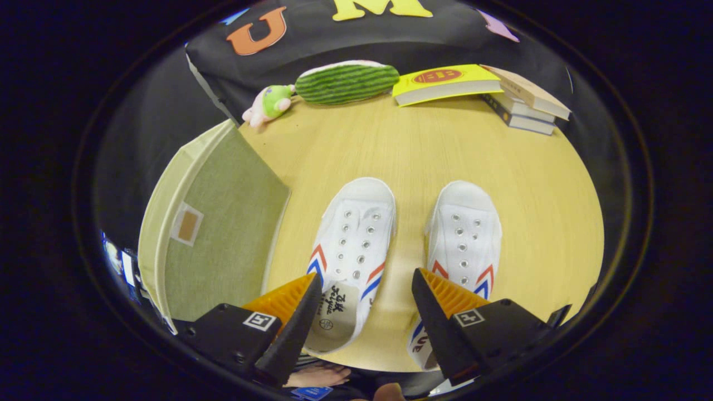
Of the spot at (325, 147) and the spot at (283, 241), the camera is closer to the spot at (283, 241).
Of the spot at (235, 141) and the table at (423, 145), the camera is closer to the spot at (235, 141).
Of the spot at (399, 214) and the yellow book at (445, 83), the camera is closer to the spot at (399, 214).
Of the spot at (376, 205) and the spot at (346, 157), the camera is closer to the spot at (376, 205).
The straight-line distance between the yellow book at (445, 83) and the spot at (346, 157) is 30.5 cm.
